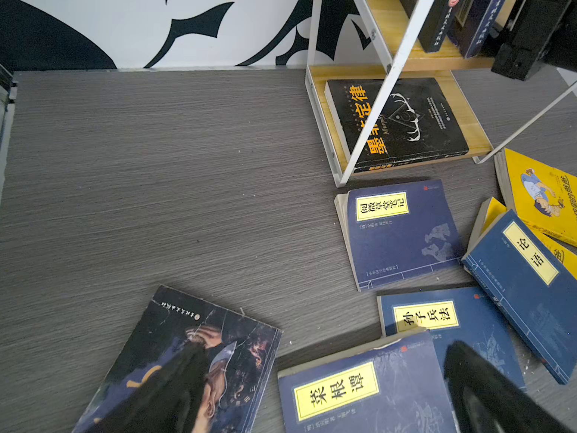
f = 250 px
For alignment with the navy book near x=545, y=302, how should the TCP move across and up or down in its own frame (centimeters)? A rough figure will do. It's 31 cm to the right and 17 cm down in the gripper's frame.
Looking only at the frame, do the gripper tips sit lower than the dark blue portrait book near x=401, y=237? Yes.
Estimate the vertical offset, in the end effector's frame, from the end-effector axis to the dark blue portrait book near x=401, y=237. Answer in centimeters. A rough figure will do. The gripper should go 10 cm down.
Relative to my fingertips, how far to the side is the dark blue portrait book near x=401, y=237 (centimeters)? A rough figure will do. I'd say 12 cm to the right.
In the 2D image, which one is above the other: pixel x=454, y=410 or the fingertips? The fingertips appear above pixel x=454, y=410 in the 2D image.
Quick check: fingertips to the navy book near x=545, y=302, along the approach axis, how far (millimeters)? Roughly 197 mm.
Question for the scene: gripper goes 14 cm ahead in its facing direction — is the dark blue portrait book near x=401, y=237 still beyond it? Yes
